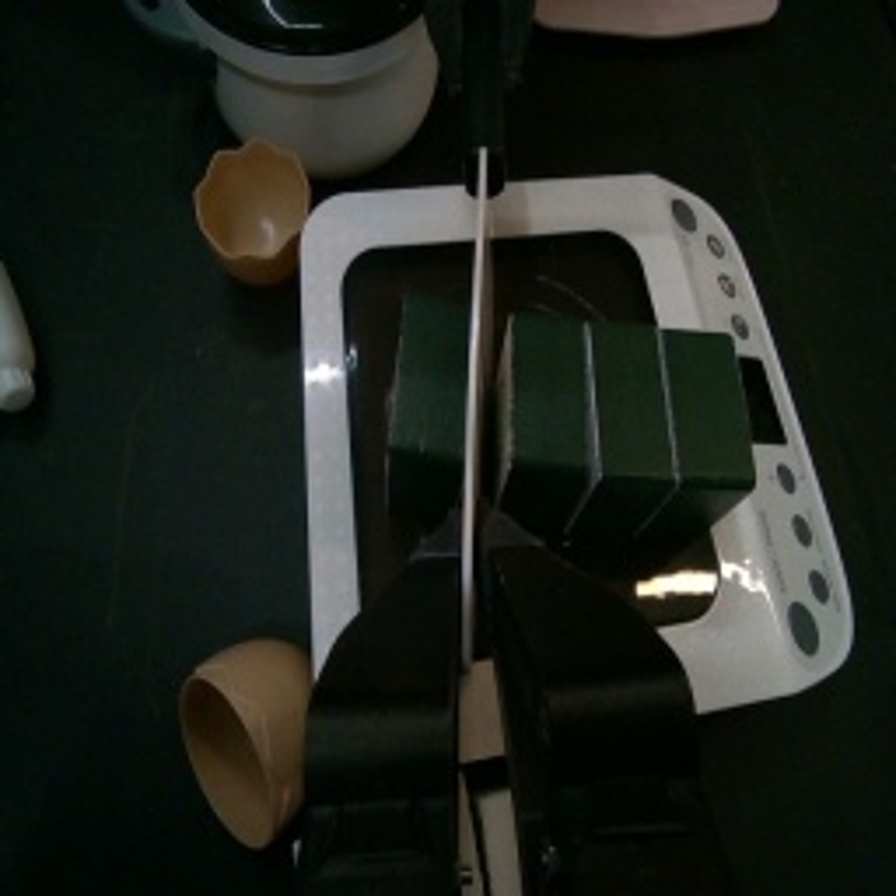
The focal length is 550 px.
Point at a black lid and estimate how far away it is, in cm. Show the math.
Pixel: (278, 29)
Edges: (218, 28), (400, 28)
Size in the image = 400 - 218 = 182 px
Real size ≈ 6.1 cm
Distance from the camera = focal length * real size / size in the image = 550 * 6.1 / 182 = 18.4 cm
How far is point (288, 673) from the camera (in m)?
0.161
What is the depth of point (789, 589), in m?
0.180
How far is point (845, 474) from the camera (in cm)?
21.2
